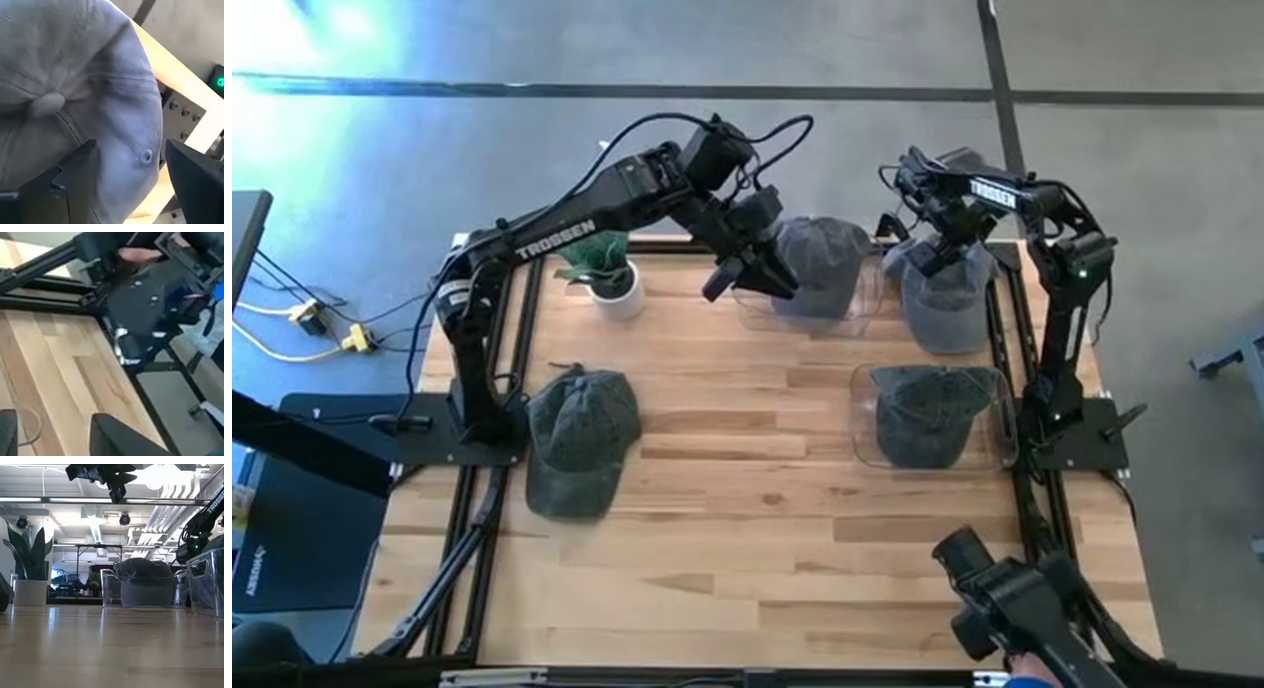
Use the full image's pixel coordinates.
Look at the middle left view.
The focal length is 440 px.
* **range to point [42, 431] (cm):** 54.4
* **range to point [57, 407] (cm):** 58.7
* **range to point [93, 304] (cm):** 77.1
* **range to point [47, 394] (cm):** 59.3
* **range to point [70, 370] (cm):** 65.5
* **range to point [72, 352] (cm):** 68.9
